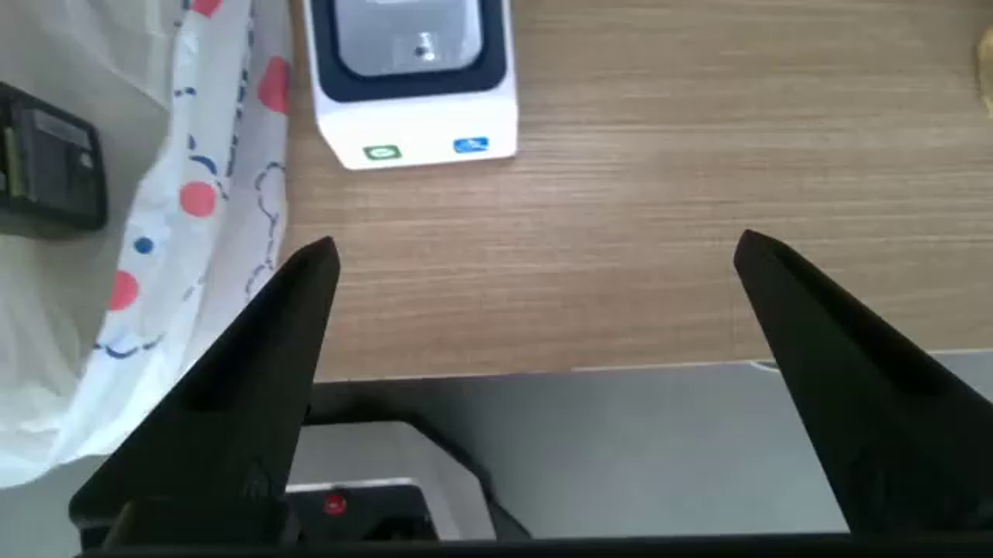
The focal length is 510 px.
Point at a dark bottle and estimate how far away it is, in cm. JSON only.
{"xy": [45, 163], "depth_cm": 24.0}
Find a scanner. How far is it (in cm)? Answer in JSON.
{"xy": [413, 70], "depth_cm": 23.0}
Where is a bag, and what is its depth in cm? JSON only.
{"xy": [185, 233], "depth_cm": 19.1}
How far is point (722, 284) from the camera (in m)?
0.283
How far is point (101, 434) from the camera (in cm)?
19.1
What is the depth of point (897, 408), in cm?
7.5
